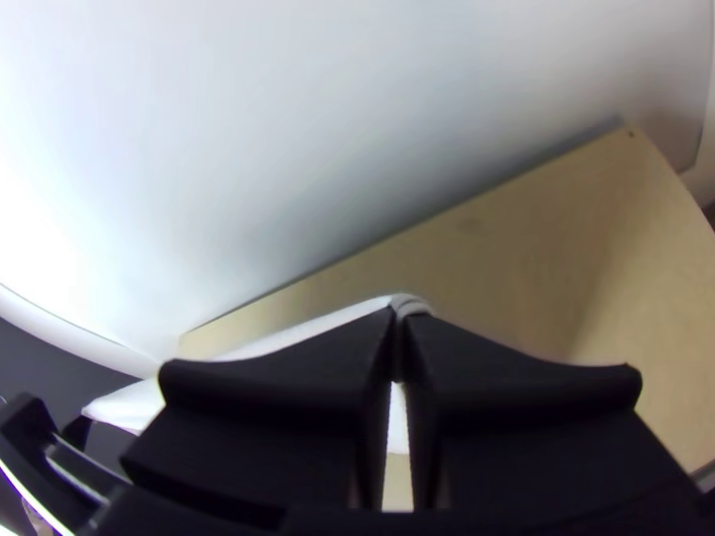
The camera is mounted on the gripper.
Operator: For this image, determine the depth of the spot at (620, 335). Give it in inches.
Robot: Somewhere near 11.7 in.
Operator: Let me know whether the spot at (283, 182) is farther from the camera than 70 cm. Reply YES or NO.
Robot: NO
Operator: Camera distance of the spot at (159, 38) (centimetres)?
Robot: Estimated at 26.0 cm.
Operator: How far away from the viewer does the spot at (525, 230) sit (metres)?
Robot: Roughly 0.418 m.
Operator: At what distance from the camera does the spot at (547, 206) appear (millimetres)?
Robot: Approximately 407 mm.
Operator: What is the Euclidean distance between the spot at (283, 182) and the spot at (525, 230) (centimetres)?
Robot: They're about 34.6 cm apart.
